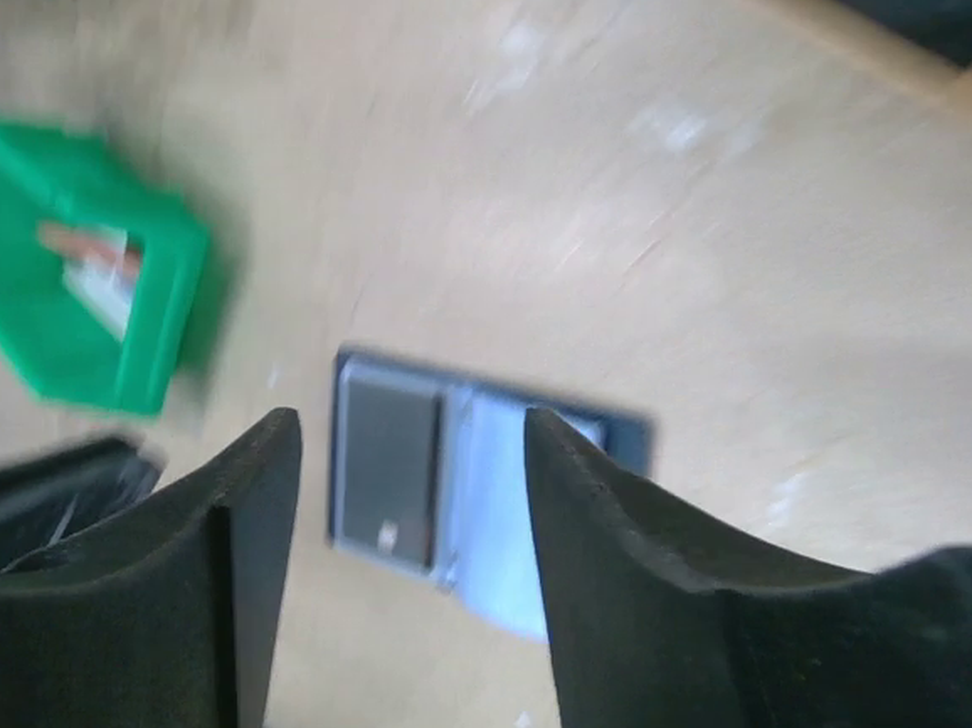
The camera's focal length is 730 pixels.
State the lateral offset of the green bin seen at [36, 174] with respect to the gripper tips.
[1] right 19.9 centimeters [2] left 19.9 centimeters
2
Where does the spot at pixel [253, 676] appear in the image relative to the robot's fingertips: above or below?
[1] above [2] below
2
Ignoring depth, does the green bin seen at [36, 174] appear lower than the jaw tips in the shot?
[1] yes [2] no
2
